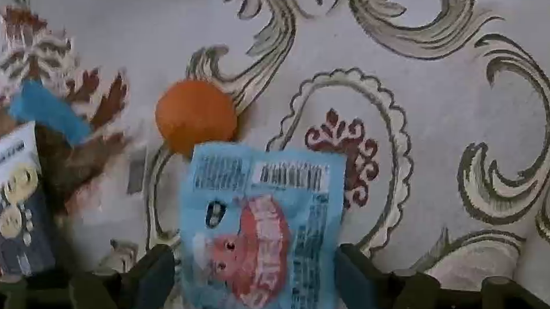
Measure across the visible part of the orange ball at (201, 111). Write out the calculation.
Actual size ~ 3.7 cm
Endpoints: (158, 130), (233, 99)
Size in the image = sqrt((233 - 158)**2 + (130 - 99)**2) = 81 px
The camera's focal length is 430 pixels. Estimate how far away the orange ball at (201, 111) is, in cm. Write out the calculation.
Distance from the camera = focal length * actual size / size in the image = 430 * 3.7 / 81 = 19.6 cm
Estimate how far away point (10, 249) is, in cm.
18.9
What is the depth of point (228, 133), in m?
0.193
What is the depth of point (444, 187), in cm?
15.0
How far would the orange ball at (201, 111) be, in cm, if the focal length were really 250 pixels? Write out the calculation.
Distance from the camera = focal length * actual size / size in the image = 250 * 3.7 / 81 = 11.4 cm
